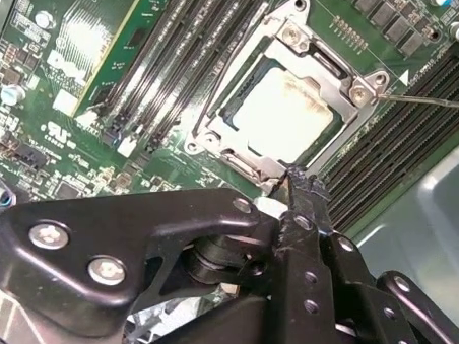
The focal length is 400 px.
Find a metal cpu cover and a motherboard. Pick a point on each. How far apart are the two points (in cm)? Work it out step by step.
Metal cpu cover: at (323, 98), depth ~ 20.9 cm
Motherboard: at (120, 85), depth ~ 20.6 cm
Gap in the image plane ~ 10.5 cm
Depth gap = 20.9 - 20.6 = 0.3 cm
Total distance = sqrt(gap in the image plane**2 + depth gap**2) = sqrt(10.5**2 + 0.3**2) = 10.5 cm
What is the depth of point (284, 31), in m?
0.192
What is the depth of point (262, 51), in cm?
19.9
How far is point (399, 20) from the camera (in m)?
0.189
